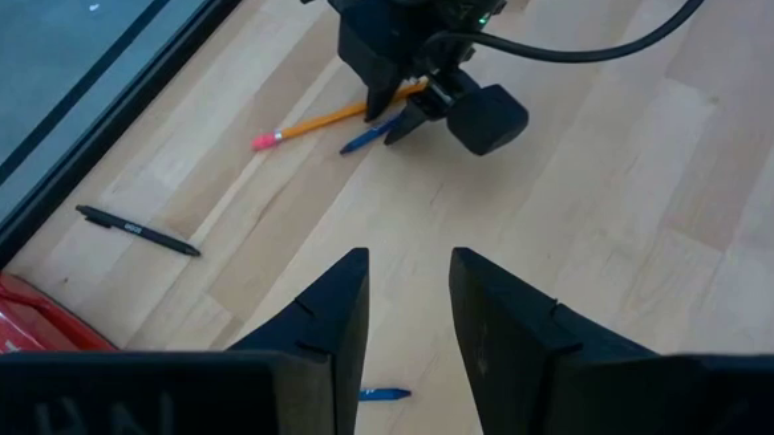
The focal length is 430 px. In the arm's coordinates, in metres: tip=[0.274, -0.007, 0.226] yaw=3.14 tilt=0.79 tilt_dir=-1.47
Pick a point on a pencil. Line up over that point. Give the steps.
Pencil: pixel (267, 141)
Going straight down, the gripper lands at: (418, 358)
Offset right in the picture ≈ -0.135 m
Offset up in the picture ≈ 0.199 m
Picture right, in the arm's axes = (cos(yaw), sin(yaw)) = (cos(3.14), sin(3.14)) = (-1.000, 0.002)
Picture up, in the arm's axes = (-sin(yaw), cos(yaw)) = (-0.002, -1.000)
Move = offset right · picture right + offset up · picture up = -0.135 · (-1.000, 0.002) + 0.199 · (-0.002, -1.000) = (0.135, -0.199) m
Target = tip + move = (0.274, -0.007) + (0.135, -0.199) = (0.409, -0.206) m
Length of the move = √(0.135² + (-0.199)²) = 0.240 m
Lined up before moving (within 0.02 m)? 0.240 ≥ 0.02, so no
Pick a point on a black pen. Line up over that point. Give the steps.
Black pen: pixel (102, 218)
Going straight down, the gripper lands at: (418, 358)
Offset right in the picture ≈ -0.294 m
Offset up in the picture ≈ 0.130 m
Picture right, in the arm's axes = (cos(yaw), sin(yaw)) = (cos(3.14), sin(3.14)) = (-1.000, 0.002)
Picture up, in the arm's axes = (-sin(yaw), cos(yaw)) = (-0.002, -1.000)
Move = offset right · picture right + offset up · picture up = -0.294 · (-1.000, 0.002) + 0.130 · (-0.002, -1.000) = (0.294, -0.131) m
Target = tip + move = (0.274, -0.007) + (0.294, -0.131) = (0.568, -0.138) m
Length of the move = √(0.294² + (-0.131)²) = 0.322 m
Lined up before moving (within 0.02 m)? 0.322 ≥ 0.02, so no
